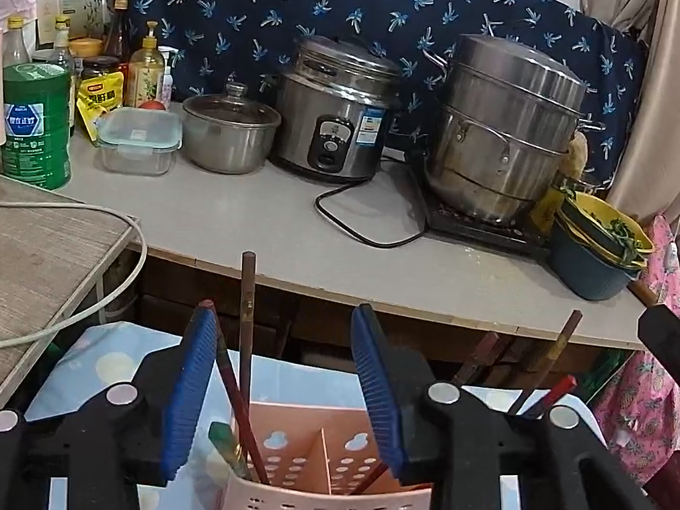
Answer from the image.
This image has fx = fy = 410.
1. Reading the photo left to right like a line of English text, do you come to the steel pot located at 230,129 before or after the photo's centre?
before
2. Which direction, left or right, would you tug the steel pot located at 230,129 to get it farther from the middle of the image?
left
